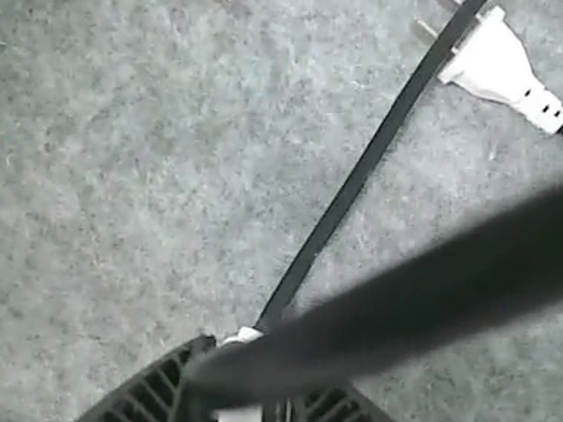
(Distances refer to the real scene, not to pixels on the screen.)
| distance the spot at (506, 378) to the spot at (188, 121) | 12 cm |
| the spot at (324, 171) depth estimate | 19 cm |
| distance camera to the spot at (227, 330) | 18 cm |
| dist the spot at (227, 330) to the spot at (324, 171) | 5 cm |
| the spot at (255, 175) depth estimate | 19 cm |
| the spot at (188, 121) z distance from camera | 19 cm |
